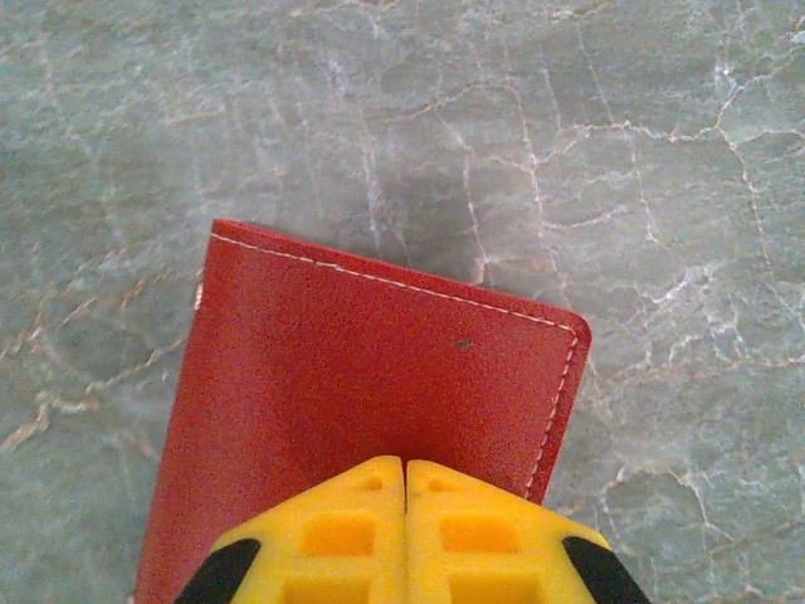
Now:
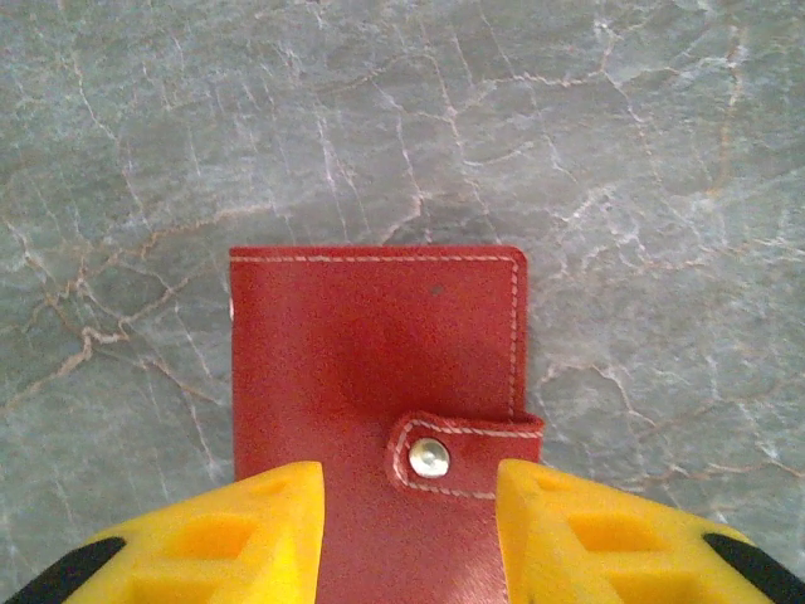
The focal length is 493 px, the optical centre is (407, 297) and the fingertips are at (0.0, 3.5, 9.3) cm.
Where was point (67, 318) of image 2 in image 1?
[16, 380]
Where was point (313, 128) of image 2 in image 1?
[357, 165]
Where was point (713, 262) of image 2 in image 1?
out of view
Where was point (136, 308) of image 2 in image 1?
[111, 372]
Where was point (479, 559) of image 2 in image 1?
out of view
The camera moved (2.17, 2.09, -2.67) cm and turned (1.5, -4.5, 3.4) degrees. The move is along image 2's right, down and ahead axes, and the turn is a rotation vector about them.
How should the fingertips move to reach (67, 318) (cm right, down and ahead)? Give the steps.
In image 1: (16, 380)
Lens distortion: small
With the camera's turn undone = (16, 380) rotated by (-1.5, 4.5, -3.4) degrees = (79, 409)
Parallax in y = 409 - 318 = 91 px
Pixels from centre = 409 - 297 = 112 px
Depth = (focal length · move down - pixels from centre · move ahead) / parallax = (493 · 2.09 - 112 · (-2.67)) / 91 = (1030.37 - (-299.04)) / 91 = 1329.41 / 91 = 14.6 cm
Right of the camera = (x - centre x) · depth / focal length = (67 - 407) · 14.6 / 493 = -10.1 cm
Down from the camera = (y - centre y) · depth / focal length = (318 - 297) · 14.6 / 493 = 0.6 cm
From the fingertips = (right, down, depth) - fingertips = (-10.1, 0.6, 14.6) - (0.0, 3.5, 9.3) = (-10.1, -2.9, 5.3) cm
Between the fingers? no
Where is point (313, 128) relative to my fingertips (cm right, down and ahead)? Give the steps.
In image 1: (357, 165)
Lens distortion: small
With the camera's turn undone = (357, 165) rotated by (-1.5, 4.5, -3.4) degrees = (389, 181)
Parallax in x = 389 - 313 = 76 px
Pixels from centre = 389 - 407 = -18 px
Depth = (focal length · move right - pixels from centre · move ahead) / parallax = (493 · 2.17 - (-18) · (-2.67)) / 76 = (1069.81 - 48.06) / 76 = 1021.75 / 76 = 13.4 cm
Right of the camera = (x - centre x) · depth / focal length = (313 - 407) · 13.4 / 493 = -2.6 cm
Down from the camera = (y - centre y) · depth / focal length = (128 - 297) · 13.4 / 493 = -4.6 cm
From the fingertips = (right, down, depth) - fingertips = (-2.6, -4.6, 13.4) - (0.0, 3.5, 9.3) = (-2.6, -8.1, 4.1) cm
Between the fingers? no
